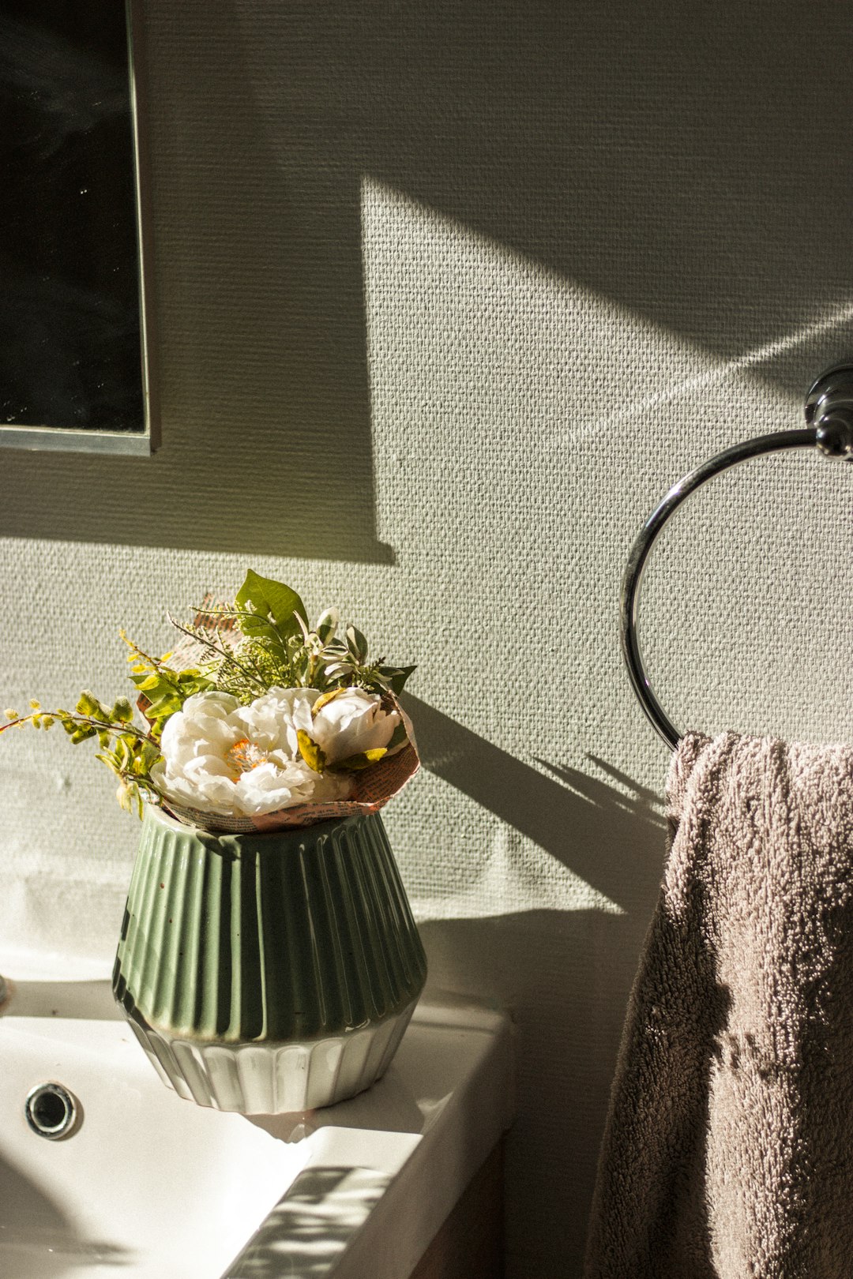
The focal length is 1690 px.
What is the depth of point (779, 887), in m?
0.817
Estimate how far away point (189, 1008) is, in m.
0.865
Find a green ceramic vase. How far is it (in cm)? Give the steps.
Pixel: (268, 962)
Endpoints: (123, 934), (419, 990)
Size in the image = sqrt((419 - 123)^2 + (990 - 934)^2) = 301 px
Real size: about 15.5 cm
Depth = focal length * real size / size in the image = 1690 * 15.5 / 301 = 87.0 cm
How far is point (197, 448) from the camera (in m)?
0.959
